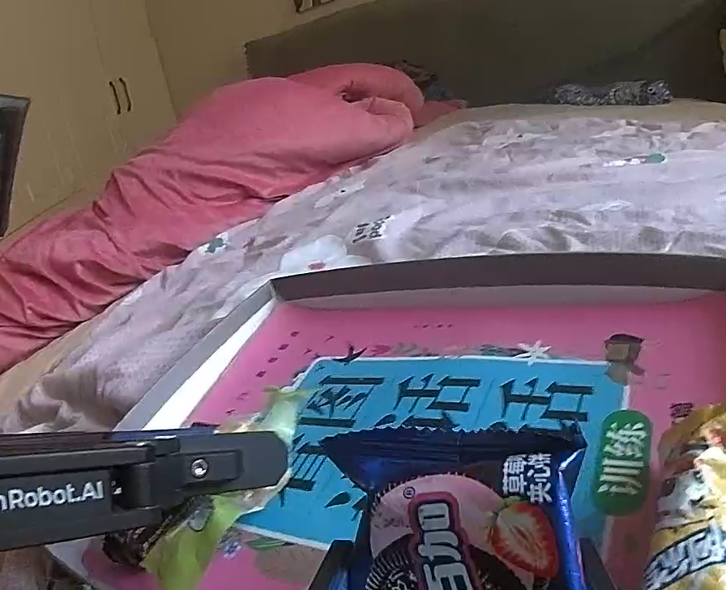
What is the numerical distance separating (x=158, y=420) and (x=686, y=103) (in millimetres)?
1700

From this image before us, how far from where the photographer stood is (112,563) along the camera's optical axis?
178 mm

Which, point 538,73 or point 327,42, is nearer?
point 538,73

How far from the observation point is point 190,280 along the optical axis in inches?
20.89

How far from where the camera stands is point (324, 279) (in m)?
0.32

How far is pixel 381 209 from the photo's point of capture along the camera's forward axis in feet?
1.77

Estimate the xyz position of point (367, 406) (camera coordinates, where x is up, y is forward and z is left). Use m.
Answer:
(-0.051, 0.224, -0.002)

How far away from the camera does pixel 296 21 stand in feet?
7.44

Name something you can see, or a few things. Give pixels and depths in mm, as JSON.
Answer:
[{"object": "blue cookie pack", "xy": [471, 576], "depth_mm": 82}]

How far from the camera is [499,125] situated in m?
0.89

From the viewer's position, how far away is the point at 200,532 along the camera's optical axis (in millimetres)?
146

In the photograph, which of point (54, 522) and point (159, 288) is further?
point (159, 288)

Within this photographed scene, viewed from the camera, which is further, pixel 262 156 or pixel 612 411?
pixel 262 156

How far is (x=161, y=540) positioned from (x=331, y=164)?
2.645 feet

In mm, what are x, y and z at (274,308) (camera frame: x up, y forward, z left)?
(-7, 337, 60)

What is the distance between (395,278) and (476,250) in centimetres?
10.5

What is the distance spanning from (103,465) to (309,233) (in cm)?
44.1

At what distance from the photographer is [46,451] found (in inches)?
3.22
